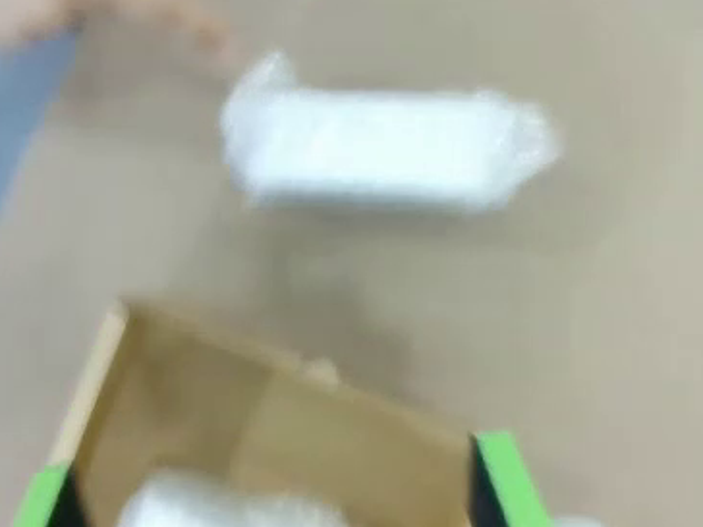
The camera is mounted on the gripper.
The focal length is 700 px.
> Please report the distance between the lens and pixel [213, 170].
455mm
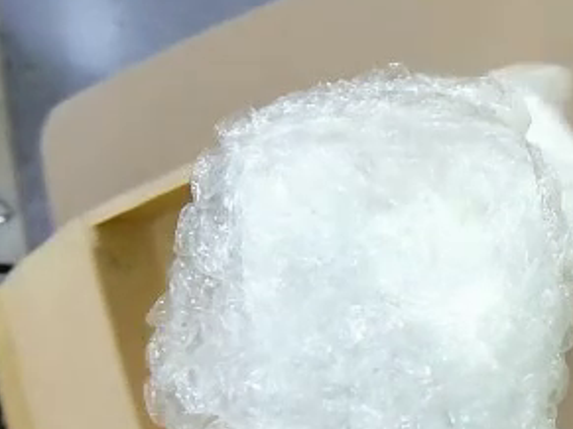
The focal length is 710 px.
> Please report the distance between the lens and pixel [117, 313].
506mm
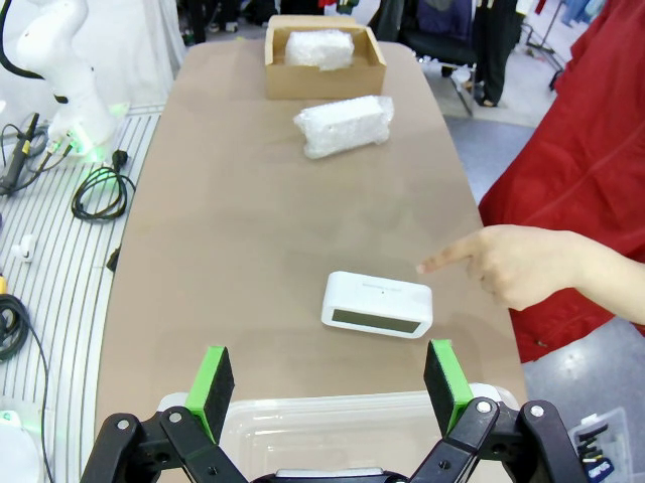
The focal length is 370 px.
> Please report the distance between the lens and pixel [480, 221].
592mm
